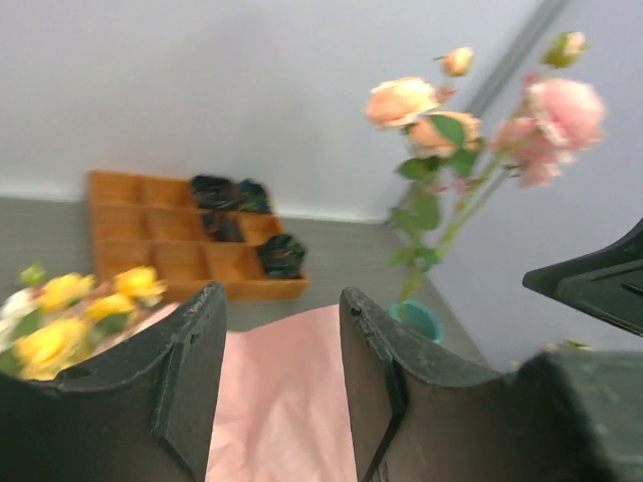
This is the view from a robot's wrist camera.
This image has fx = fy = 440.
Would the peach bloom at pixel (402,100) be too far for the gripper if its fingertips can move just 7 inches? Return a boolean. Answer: true
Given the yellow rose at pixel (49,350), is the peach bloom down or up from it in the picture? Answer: up
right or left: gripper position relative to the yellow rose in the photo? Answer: right
